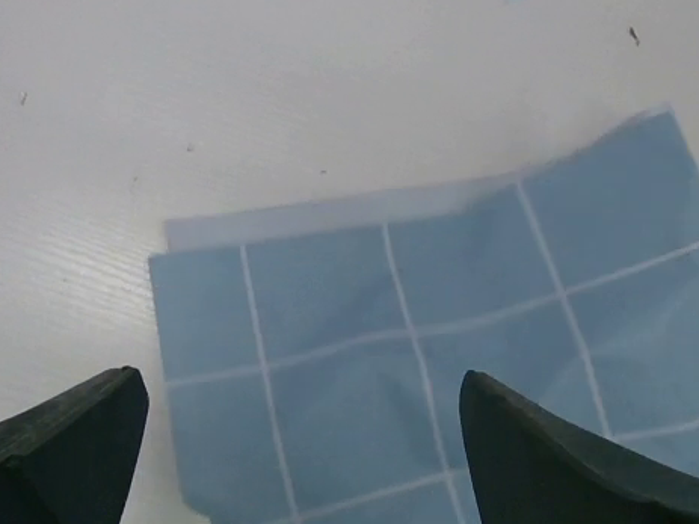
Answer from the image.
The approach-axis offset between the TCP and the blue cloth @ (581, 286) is 16 centimetres.
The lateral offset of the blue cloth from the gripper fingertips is 16 centimetres right.
